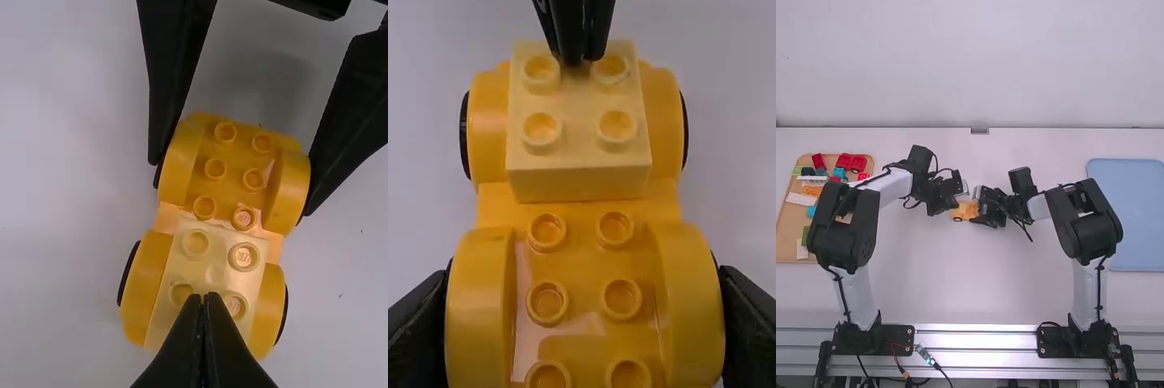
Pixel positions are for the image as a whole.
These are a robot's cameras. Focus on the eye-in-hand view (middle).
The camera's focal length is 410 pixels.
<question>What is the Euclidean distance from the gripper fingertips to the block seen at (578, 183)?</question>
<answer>2.6 centimetres.</answer>
